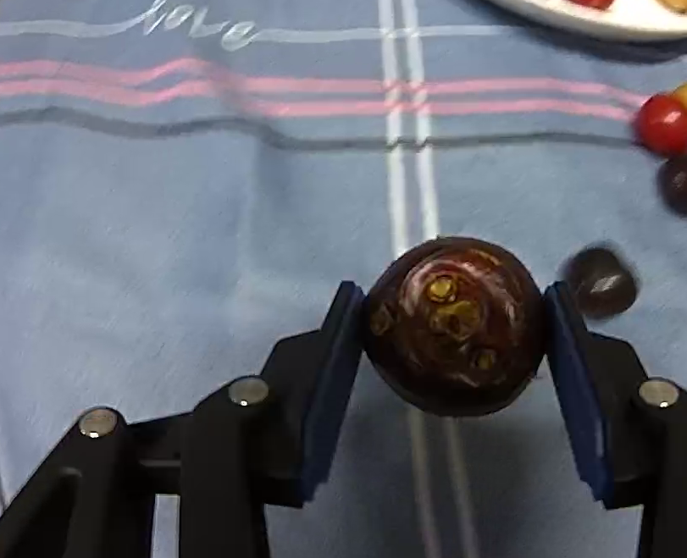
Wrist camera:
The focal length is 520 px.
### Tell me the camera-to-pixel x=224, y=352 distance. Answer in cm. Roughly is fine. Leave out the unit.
20

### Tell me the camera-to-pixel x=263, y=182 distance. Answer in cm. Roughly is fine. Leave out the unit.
22

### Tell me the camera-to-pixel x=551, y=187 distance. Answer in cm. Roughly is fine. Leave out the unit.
22

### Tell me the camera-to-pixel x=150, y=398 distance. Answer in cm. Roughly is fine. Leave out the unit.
20

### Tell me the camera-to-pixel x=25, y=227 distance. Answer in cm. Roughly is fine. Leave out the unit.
22

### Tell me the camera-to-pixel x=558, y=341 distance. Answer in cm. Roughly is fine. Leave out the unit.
10

